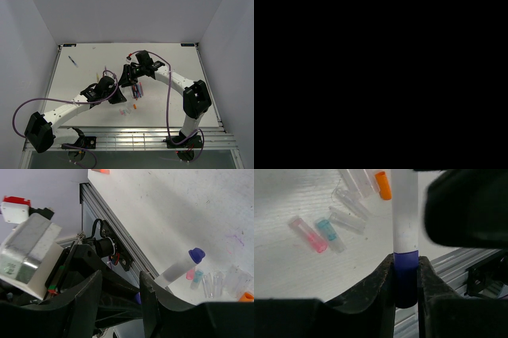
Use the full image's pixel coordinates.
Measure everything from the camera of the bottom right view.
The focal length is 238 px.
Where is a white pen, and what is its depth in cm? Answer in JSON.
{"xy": [404, 178], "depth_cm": 10.8}
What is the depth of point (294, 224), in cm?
22.1
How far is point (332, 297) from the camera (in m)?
0.275
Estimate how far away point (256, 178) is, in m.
0.190
